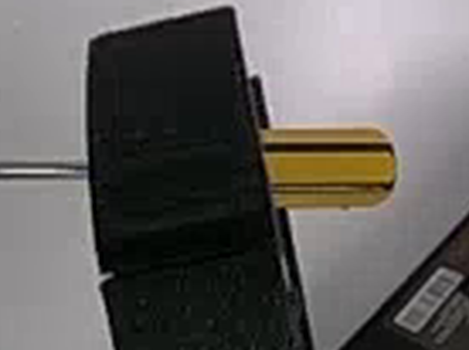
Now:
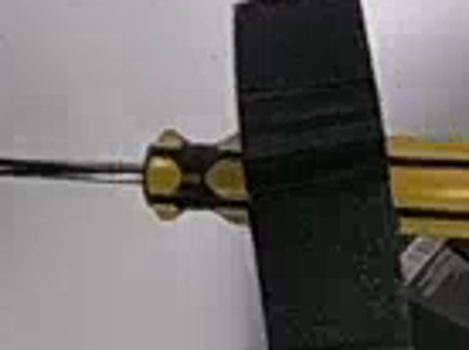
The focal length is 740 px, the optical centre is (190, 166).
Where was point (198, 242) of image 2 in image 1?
hidden
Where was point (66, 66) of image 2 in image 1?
[65, 121]
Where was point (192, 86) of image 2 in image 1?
hidden
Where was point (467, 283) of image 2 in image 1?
out of view
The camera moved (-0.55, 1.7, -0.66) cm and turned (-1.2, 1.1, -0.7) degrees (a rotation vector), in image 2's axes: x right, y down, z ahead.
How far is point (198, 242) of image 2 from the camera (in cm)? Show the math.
In image 1: hidden, so can't triangulate
Depth ~ 39.0 cm
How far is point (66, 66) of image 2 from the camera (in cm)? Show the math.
In image 1: (65, 121)
Lens distortion: small
Corrected for the turn = (65, 121) rotated by (1.2, -1.1, 0.7) degrees = (51, 104)
Disparity in y = 104 - 66 = 38 px
Pixels from centre = 104 - 166 = -62 px
Depth = (focal length * move down - pixels from centre * move ahead) / disparity = (740 * 1.7 - (-62) * (-0.66)) / 38 = (1258 - 40.92) / 38 = 1217.08 / 38 = 32.0 cm
